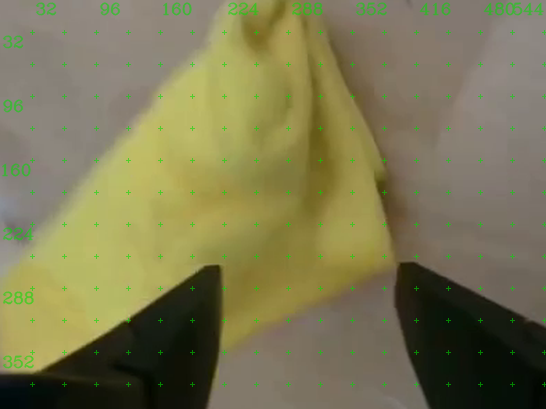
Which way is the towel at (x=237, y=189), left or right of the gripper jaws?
Left.
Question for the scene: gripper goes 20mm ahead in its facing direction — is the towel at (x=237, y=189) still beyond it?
Yes.
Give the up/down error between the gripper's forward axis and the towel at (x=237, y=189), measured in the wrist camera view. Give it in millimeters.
10mm up.
